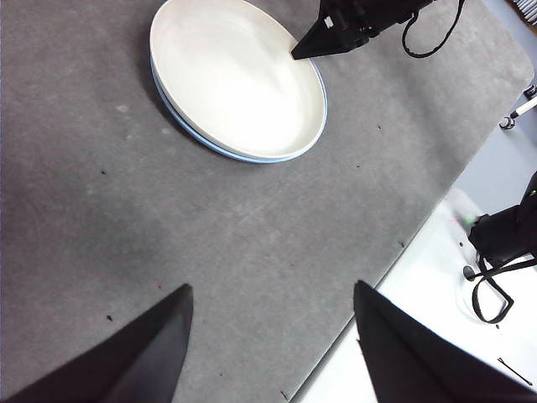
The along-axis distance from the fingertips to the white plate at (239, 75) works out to 353 mm.
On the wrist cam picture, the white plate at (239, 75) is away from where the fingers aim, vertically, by 53 mm up.
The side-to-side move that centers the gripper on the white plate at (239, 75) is 41 mm to the left.
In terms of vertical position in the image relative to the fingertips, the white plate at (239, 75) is further up.
